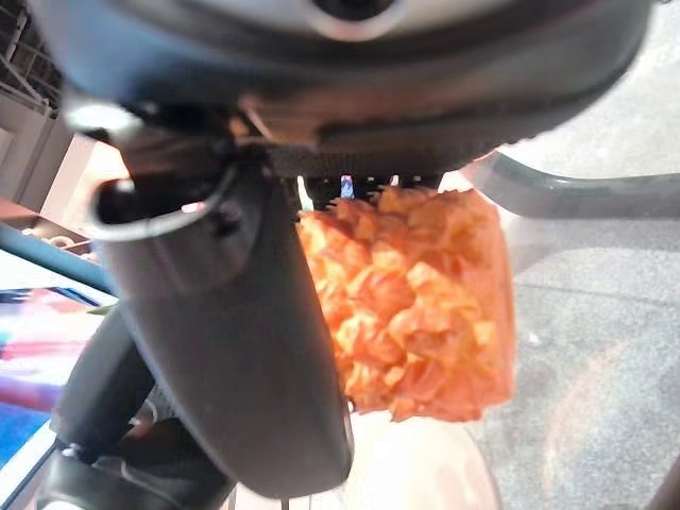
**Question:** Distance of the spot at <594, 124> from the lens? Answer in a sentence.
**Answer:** The spot at <594, 124> sits about 23.7 inches away.

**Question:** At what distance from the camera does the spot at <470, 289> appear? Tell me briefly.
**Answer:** Estimated at 3.5 inches.

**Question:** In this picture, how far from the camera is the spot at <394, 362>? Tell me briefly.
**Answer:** 3.3 inches or so.

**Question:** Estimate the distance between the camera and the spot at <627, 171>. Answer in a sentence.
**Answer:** It's roughly 20.1 inches from the lens.

